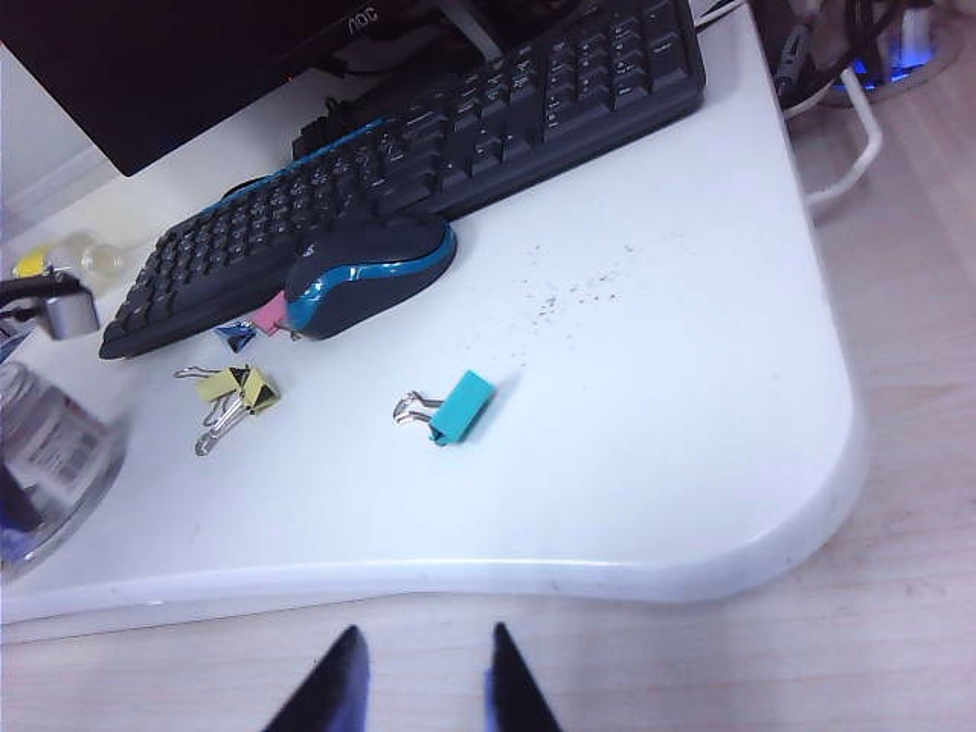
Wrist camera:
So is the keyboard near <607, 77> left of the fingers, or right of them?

Relative to the gripper, the keyboard near <607, 77> is on the right.

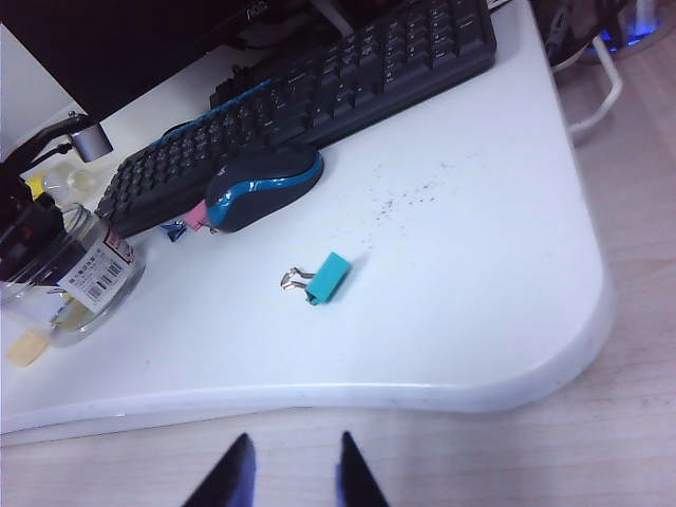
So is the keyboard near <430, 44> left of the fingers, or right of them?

Relative to the gripper, the keyboard near <430, 44> is on the right.

